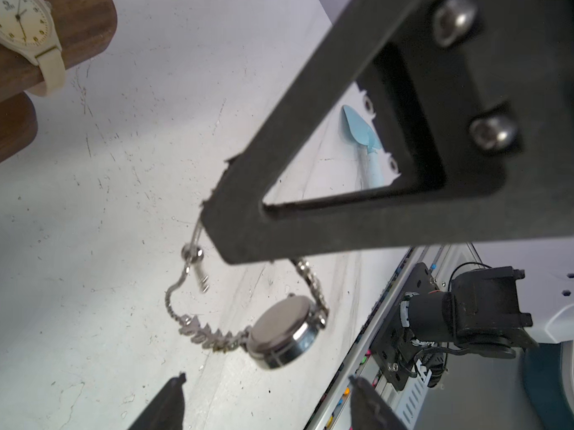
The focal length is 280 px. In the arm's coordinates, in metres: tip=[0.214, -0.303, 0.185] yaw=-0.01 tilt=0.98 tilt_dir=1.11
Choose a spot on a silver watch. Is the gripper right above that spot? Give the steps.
Silver watch: pixel (282, 334)
Spot straight below the gripper: (158, 370)
Gap right in the picture ≈ -0.006 m (measured in the arm's xy plane; from this camera angle, the point appears right of the landing spot)
Gap up in the picture ≈ 0.017 m
Picture right, in the arm's axes = (cos(yaw), sin(yaw)) = (cos(-0.01), sin(-0.01)) = (1.000, -0.010)
Picture up, in the arm's axes = (-sin(yaw), cos(yaw)) = (0.010, 1.000)
Move = gap right × picture right + gap up × picture up = -0.006 × (1.000, -0.010) + 0.017 × (0.010, 1.000) = (-0.006, 0.017) m
Goal = tip + move = (0.214, -0.303) + (-0.006, 0.017) = (0.208, -0.286) m
Length of the move = √((-0.006)² + 0.017²) = 0.018 m
Lined up (within 0.02 m)? 0.018 < 0.02, so yes
